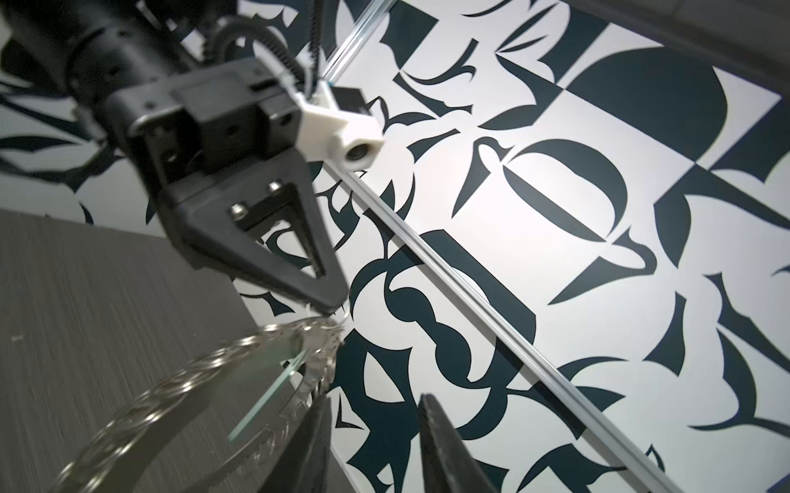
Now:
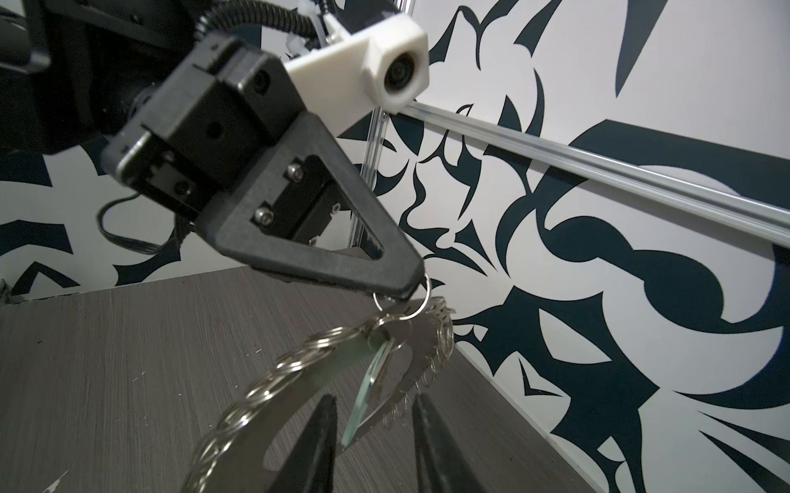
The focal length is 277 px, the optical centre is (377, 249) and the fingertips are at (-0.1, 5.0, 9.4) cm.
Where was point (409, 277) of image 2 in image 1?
[340, 299]
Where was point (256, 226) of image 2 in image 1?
[230, 217]
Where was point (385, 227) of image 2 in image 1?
[331, 256]
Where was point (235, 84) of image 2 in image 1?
[269, 113]
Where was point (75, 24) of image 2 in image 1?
out of view
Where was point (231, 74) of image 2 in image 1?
[265, 102]
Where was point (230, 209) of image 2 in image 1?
[211, 194]
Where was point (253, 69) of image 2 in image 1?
[286, 111]
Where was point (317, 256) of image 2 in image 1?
[277, 263]
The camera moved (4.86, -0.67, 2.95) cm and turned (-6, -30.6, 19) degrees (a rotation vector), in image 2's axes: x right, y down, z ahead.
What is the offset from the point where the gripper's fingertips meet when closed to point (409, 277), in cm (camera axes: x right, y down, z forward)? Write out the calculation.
Same point in image 1: (340, 299)
Lens distortion: small
With the camera's turn undone = (340, 299) rotated by (6, 30.6, -19) degrees = (507, 256)
Shift in x = 507 - 409 = 98 px
Pixels from centre = 507 - 377 = 130 px
Depth = (focal length * move right - pixels from centre * move ahead) / shift = (277 * 4.86 - 130 * 2.95) / 98 = (1346.22 - 383.5) / 98 = 962.72 / 98 = 9.8 cm
Right of the camera = (x - centre x) * depth / focal length = (409 - 377) * 9.8 / 277 = 1.1 cm
Down from the camera = (y - centre y) * depth / focal length = (277 - 249) * 9.8 / 277 = 1.0 cm
Offset = (right, down, depth) - fingertips = (1.1, 1.0, 9.8) - (-0.1, 5.0, 9.4) = (1.2, -4.0, 0.4) cm
Between the fingers? no
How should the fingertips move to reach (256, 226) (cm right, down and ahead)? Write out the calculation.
Same point in image 1: (230, 217)
Lens distortion: small
With the camera's turn undone = (230, 217) rotated by (6, 30.6, -19) degrees = (380, 214)
Shift in x = 380 - 256 = 124 px
Pixels from centre = 380 - 377 = 3 px
Depth = (focal length * move right - pixels from centre * move ahead) / shift = (277 * 4.86 - 3 * 2.95) / 124 = (1346.22 - 8.85) / 124 = 1337.37 / 124 = 10.8 cm
Right of the camera = (x - centre x) * depth / focal length = (256 - 377) * 10.8 / 277 = -4.7 cm
Down from the camera = (y - centre y) * depth / focal length = (226 - 249) * 10.8 / 277 = -0.9 cm
Offset = (right, down, depth) - fingertips = (-4.7, -0.9, 10.8) - (-0.1, 5.0, 9.4) = (-4.6, -5.9, 1.4) cm
Between the fingers? no
